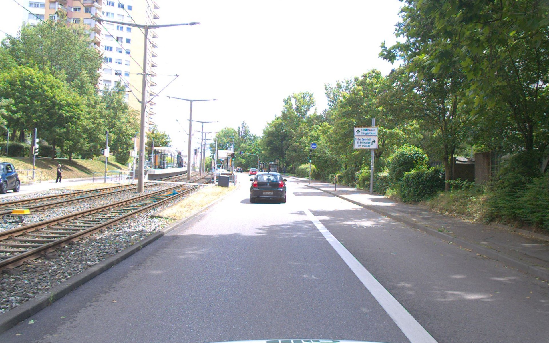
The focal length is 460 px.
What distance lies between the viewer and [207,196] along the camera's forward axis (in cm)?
2276

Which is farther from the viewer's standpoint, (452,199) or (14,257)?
(452,199)

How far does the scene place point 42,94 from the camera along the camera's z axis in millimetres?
43412

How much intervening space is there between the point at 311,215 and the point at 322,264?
8.50 m

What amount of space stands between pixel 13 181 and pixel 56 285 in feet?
68.8

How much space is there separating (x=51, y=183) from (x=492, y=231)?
124 ft

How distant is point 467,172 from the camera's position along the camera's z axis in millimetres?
19404

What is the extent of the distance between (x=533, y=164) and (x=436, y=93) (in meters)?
3.24

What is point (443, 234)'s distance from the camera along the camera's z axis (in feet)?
36.1

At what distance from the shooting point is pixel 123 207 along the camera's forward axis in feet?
60.9

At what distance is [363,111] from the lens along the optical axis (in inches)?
1261

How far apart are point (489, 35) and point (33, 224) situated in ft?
38.8

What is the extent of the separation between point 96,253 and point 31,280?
5.57ft

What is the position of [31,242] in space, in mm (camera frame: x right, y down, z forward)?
(-5331, 1522, 9961)

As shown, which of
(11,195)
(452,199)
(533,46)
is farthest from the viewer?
(11,195)

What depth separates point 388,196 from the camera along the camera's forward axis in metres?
25.6

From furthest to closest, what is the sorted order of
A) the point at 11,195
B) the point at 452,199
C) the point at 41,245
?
1. the point at 11,195
2. the point at 452,199
3. the point at 41,245

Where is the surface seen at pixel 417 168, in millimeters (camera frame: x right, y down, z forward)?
(6747, -15, 22450)

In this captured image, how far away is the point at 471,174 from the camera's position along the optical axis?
1938 centimetres

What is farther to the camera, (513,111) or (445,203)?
(445,203)

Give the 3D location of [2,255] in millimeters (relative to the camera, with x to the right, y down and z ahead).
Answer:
(-4962, 1490, 8288)

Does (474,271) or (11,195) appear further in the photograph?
(11,195)

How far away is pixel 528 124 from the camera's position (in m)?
12.2
